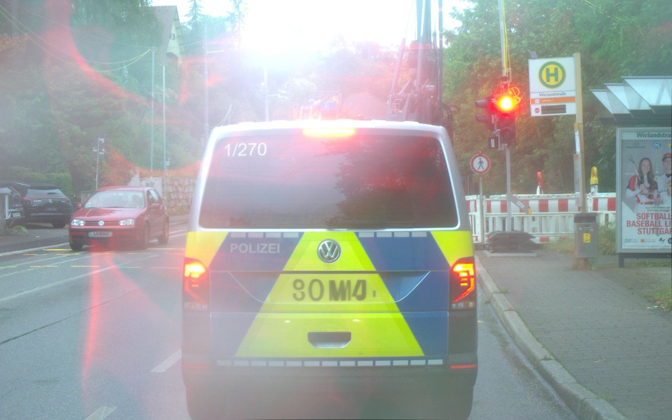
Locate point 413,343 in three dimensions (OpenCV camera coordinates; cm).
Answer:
(46, 80, 700)

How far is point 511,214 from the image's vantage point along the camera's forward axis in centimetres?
2431

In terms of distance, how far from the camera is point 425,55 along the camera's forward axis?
57.5m

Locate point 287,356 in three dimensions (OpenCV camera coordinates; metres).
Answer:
(-0.27, 0.87, 6.98)

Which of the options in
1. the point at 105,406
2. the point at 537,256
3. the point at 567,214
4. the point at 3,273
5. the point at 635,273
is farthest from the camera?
the point at 567,214

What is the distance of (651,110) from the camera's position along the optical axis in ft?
52.3

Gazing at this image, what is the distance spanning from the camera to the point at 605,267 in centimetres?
1866

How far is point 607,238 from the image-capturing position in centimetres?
2286

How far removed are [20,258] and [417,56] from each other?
36.4 metres

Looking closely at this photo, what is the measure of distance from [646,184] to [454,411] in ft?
40.8

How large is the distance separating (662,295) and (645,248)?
4.31 metres

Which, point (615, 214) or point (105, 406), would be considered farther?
point (615, 214)

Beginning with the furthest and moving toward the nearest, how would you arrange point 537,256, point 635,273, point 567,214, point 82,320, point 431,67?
1. point 431,67
2. point 567,214
3. point 537,256
4. point 635,273
5. point 82,320

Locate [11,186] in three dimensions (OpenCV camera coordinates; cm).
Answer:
(-929, -56, 3457)

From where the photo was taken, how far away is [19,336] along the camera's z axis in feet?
40.0

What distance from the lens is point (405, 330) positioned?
6.98 m

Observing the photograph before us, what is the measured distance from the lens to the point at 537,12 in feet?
112

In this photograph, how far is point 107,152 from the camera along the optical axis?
133 ft

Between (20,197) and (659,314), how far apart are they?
2279cm

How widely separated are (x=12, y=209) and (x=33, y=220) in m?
4.45

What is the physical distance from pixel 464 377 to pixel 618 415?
1.19 metres

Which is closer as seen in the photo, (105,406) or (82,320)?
(105,406)

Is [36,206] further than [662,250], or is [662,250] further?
[36,206]
